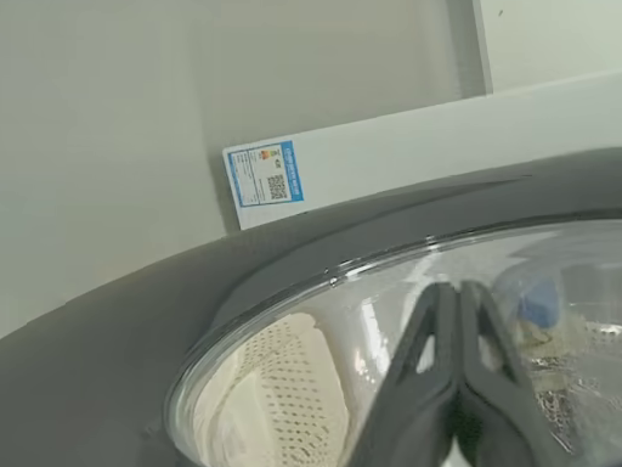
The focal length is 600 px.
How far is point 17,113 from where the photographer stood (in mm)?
594

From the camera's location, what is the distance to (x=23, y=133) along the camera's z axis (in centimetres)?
59.6

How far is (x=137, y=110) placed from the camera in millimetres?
671

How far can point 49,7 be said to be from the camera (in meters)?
0.620

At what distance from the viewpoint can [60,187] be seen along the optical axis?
2.005ft

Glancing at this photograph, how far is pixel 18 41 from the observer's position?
1.968 feet

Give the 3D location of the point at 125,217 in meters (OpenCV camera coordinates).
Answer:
(-0.179, -0.016, 0.651)

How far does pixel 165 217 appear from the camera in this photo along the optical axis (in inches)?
26.71

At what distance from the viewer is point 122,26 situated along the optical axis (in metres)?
0.668

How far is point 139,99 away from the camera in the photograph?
67.2 centimetres
